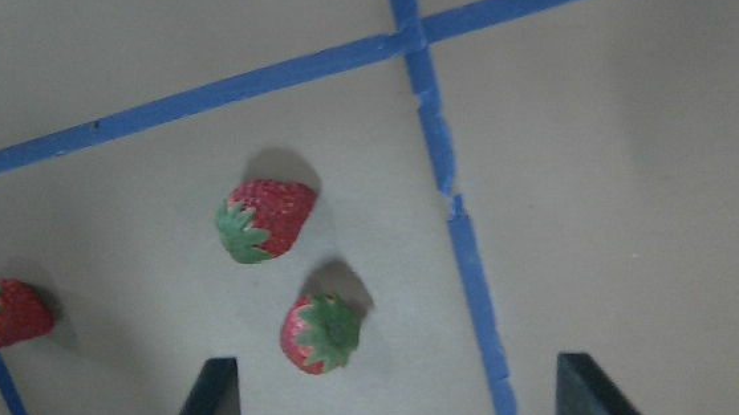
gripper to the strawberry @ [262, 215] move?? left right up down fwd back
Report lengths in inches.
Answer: left: 1.8 inches, then up: 1.1 inches, then forward: 3.0 inches
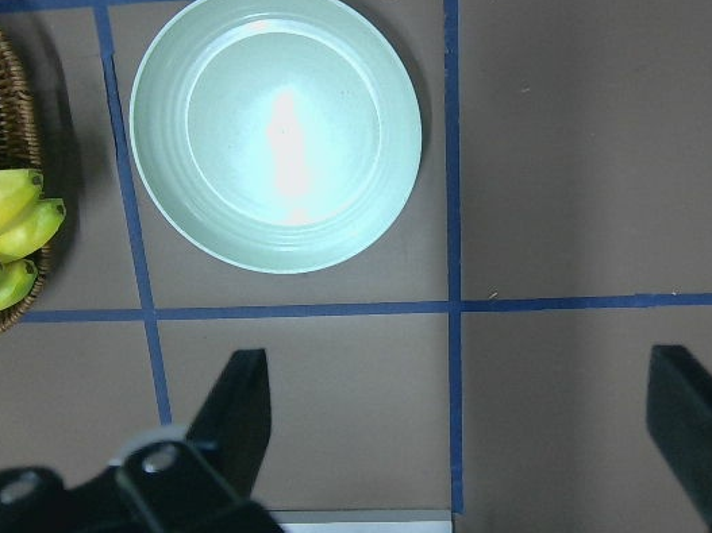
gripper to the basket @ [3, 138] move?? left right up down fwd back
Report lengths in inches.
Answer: left: 12.0 inches, then up: 1.1 inches, then forward: 11.4 inches
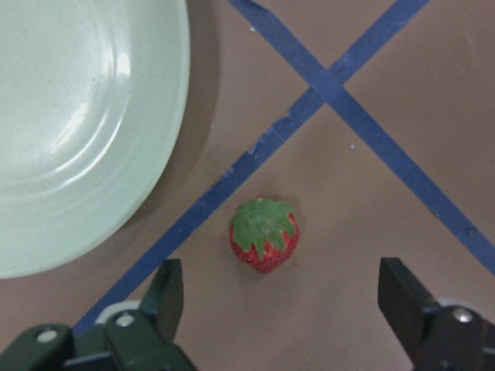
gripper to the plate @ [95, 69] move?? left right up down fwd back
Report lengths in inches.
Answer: left: 3.2 inches, then up: 3.4 inches, then forward: 0.5 inches
